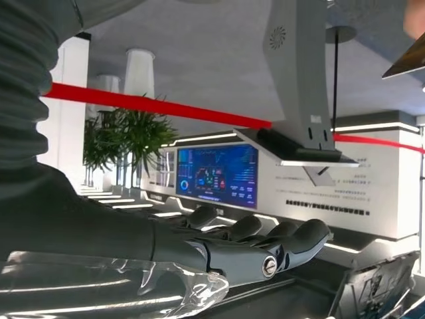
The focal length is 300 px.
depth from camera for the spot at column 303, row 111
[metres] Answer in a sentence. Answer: Relative to the camera, the spot at column 303, row 111 sits at a depth of 1.11 meters.
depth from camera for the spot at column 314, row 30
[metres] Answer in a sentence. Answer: Relative to the camera, the spot at column 314, row 30 sits at a depth of 1.21 meters.
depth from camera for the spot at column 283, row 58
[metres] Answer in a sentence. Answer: Relative to the camera, the spot at column 283, row 58 sits at a depth of 1.20 meters.
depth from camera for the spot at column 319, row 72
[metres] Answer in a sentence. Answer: Relative to the camera, the spot at column 319, row 72 sits at a depth of 1.20 meters.
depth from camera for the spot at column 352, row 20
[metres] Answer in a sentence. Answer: Relative to the camera, the spot at column 352, row 20 sits at a depth of 2.03 meters.
